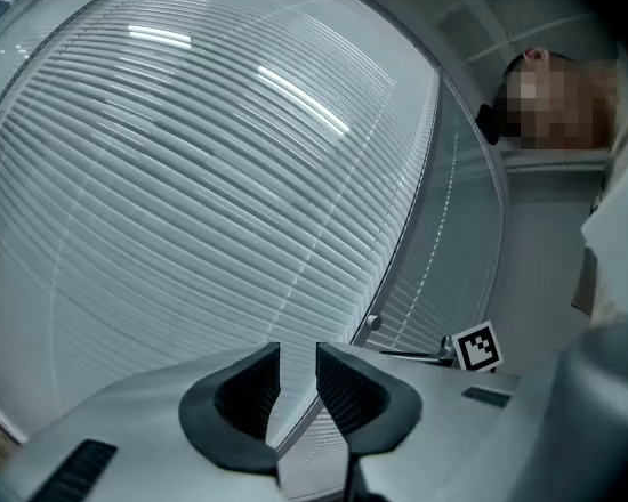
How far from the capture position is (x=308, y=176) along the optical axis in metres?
0.28

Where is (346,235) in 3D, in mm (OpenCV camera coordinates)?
(61, -29, 319)

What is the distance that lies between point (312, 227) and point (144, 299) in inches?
11.25

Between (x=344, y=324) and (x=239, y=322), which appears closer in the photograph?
(x=239, y=322)

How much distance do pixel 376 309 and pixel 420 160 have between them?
1.308ft

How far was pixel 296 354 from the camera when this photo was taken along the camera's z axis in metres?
0.29

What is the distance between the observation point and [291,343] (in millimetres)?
283

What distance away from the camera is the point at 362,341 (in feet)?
1.04

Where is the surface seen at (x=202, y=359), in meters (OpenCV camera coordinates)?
(-0.178, 0.176, 0.214)

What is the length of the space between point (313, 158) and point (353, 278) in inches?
9.24

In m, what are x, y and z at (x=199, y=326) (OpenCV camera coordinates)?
(-0.173, 0.115, 0.214)

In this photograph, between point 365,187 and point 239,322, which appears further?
point 365,187

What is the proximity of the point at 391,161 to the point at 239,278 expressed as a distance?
15.89 inches

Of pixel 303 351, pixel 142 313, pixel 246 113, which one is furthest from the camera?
pixel 303 351

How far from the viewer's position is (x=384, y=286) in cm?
33.4

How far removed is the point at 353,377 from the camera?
63 mm

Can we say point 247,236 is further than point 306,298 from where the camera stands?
No

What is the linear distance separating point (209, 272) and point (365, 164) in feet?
1.15

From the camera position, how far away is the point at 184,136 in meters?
0.19

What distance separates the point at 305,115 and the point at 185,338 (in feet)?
1.40

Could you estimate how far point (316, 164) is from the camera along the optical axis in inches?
11.24

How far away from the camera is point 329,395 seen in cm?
8.1

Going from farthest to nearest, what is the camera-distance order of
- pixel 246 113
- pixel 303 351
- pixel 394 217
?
1. pixel 394 217
2. pixel 303 351
3. pixel 246 113
